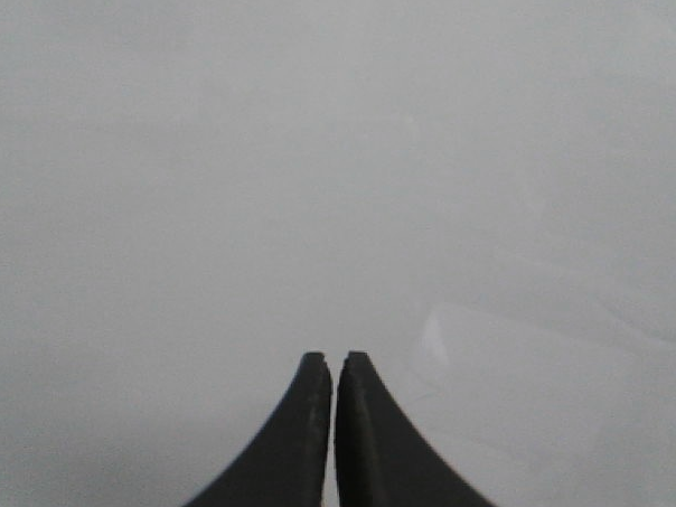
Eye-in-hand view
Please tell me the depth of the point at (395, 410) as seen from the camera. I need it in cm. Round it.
Roughly 9 centimeters.
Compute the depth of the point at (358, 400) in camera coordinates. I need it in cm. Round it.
9 centimeters, roughly.
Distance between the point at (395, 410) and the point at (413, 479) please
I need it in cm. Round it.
The distance is about 2 centimeters.
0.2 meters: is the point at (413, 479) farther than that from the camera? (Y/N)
N.
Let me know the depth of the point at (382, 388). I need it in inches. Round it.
About 4 inches.
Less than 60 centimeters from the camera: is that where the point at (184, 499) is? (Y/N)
Y.
